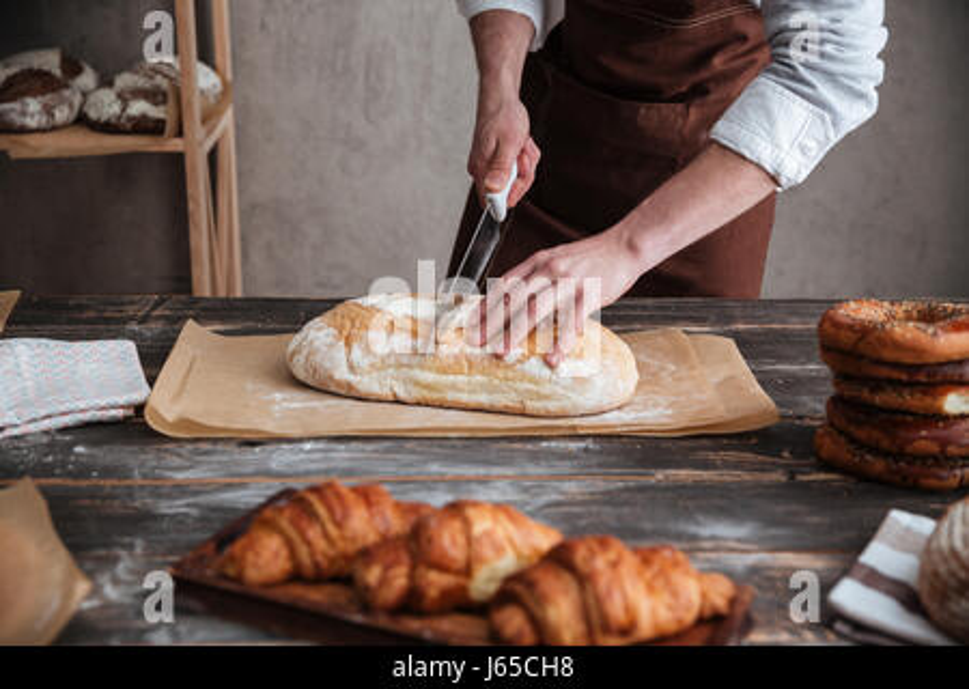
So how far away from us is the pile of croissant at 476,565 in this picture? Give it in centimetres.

about 104.0cm

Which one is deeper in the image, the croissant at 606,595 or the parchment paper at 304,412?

the parchment paper

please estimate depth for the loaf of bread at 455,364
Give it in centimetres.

about 148.6cm

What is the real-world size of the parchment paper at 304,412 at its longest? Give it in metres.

about 0.595m

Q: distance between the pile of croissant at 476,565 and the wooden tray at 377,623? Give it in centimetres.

about 7.7cm

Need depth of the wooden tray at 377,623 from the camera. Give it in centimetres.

about 102.0cm

